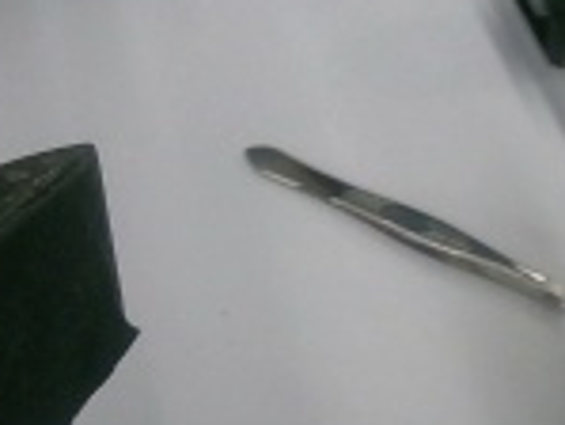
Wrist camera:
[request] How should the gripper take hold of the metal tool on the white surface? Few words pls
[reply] gently, around the middle
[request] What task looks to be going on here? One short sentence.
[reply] The gripper seems to be going for the tweezers on the white surface.
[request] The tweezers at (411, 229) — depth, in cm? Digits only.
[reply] 19
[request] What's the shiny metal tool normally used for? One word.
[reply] plucking
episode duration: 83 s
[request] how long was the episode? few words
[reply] 83 seconds
